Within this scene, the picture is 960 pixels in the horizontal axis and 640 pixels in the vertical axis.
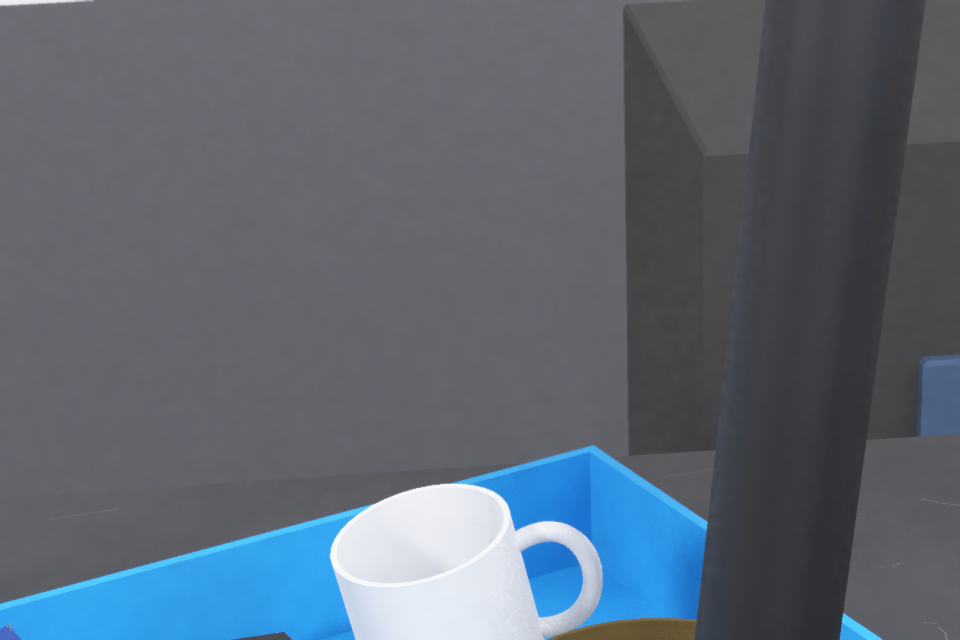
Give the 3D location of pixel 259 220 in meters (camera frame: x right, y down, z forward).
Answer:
(-0.356, -0.160, 4.172)

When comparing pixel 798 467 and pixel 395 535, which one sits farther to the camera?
pixel 395 535

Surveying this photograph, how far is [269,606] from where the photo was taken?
1.443 m

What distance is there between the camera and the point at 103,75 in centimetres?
497.8

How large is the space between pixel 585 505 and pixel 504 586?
29.0 centimetres

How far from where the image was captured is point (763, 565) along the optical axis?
35.11 inches

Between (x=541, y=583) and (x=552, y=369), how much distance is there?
204.2 centimetres

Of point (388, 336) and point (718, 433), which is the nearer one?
point (718, 433)

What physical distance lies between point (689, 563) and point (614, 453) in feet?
6.096

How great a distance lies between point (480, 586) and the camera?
4.049ft

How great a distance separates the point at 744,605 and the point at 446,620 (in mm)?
353

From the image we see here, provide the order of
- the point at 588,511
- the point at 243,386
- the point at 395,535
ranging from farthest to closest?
the point at 243,386 → the point at 588,511 → the point at 395,535

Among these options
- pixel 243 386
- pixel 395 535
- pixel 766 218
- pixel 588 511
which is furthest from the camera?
pixel 243 386

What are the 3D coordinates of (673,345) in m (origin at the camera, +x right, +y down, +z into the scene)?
(0.177, 0.023, 2.373)

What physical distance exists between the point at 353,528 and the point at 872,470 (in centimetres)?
48.5

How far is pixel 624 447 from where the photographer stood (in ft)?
10.879

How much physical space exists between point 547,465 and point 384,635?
285mm

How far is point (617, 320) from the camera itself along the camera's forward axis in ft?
12.208

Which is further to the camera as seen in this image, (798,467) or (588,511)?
(588,511)

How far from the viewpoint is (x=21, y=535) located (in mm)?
1611

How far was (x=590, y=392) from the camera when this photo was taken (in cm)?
348.3

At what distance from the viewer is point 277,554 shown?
4.708ft

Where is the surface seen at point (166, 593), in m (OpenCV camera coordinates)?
(-0.171, 0.149, 1.407)
